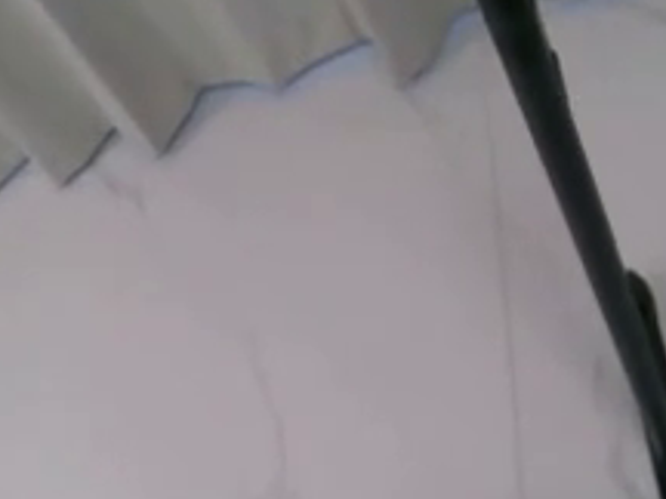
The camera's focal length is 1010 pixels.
How far does the camera sit from pixel (121, 93)? Give it in m. Around 1.38 metres
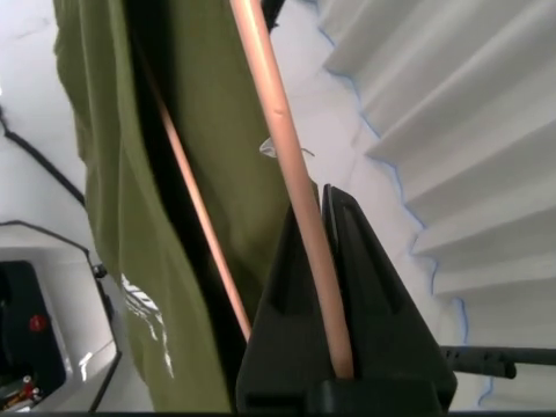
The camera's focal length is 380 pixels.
How far does the camera sit from pixel (20, 51)? Give it in m. Around 1.15 metres
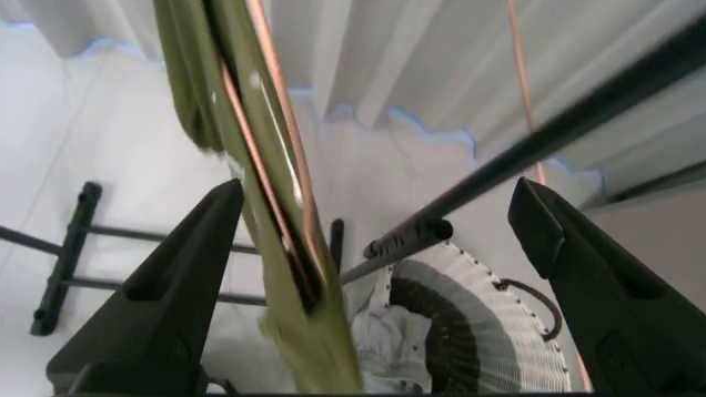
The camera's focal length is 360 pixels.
How far does the camera sit from pixel (138, 84)? Give it in m. Around 1.14 metres
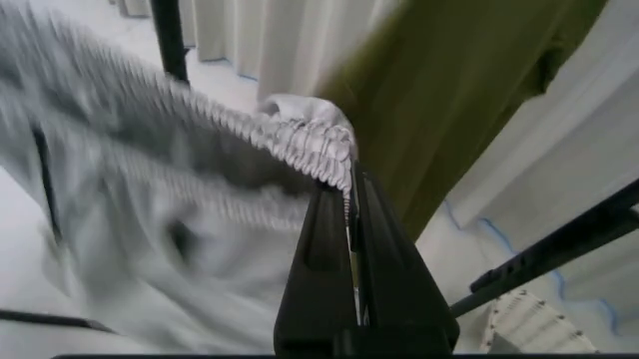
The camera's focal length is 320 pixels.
How far does the camera sit from pixel (235, 92)? Give it in m. Around 1.45 metres
